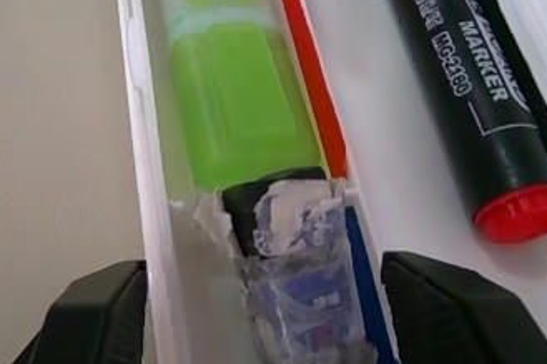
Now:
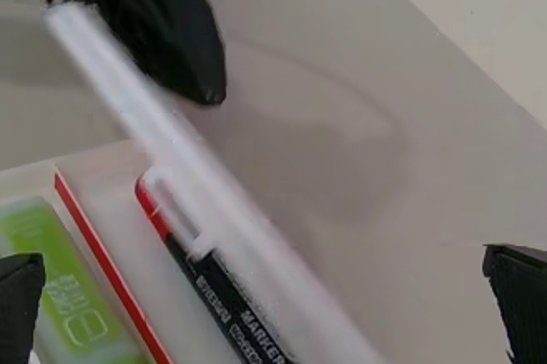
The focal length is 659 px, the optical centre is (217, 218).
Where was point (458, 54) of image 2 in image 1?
out of view
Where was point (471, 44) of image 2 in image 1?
out of view
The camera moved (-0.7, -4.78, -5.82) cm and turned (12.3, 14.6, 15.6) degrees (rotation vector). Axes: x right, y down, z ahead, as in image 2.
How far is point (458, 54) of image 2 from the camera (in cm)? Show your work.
Match in image 1: out of view, so can't triangulate
Depth ≈ 43.6 cm
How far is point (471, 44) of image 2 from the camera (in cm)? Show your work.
Match in image 1: out of view, so can't triangulate
Depth ≈ 44.9 cm
